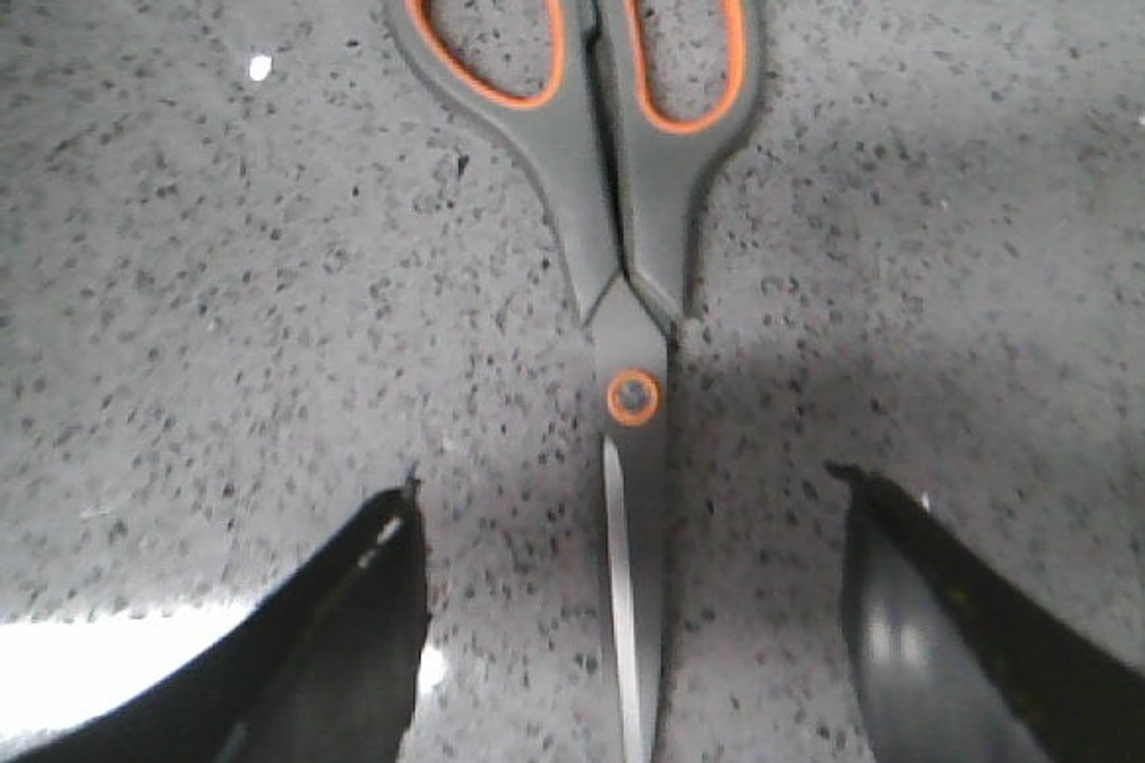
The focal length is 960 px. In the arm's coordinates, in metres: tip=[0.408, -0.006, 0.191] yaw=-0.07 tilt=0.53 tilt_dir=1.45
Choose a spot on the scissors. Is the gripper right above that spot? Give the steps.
Scissors: at (622, 203)
Spot straight below the gripper: (629, 517)
Offset right in the picture ≈ 0.000 m
Offset up in the picture ≈ 0.064 m
Picture right, in the arm's axes = (cos(yaw), sin(yaw)) = (cos(-0.07), sin(-0.07)) = (0.998, -0.070)
Picture up, in the arm's axes = (-sin(yaw), cos(yaw)) = (0.070, 0.998)
Move = offset right · picture right + offset up · picture up = 0.000 · (0.998, -0.070) + 0.064 · (0.070, 0.998) = (0.004, 0.064) m
Target = tip + move = (0.408, -0.006) + (0.004, 0.064) = (0.412, 0.058) m
Distance to move = √(0.004² + 0.064²) = 0.064 m
Lined up (within 0.02 m)? 0.064 ≥ 0.02, so no
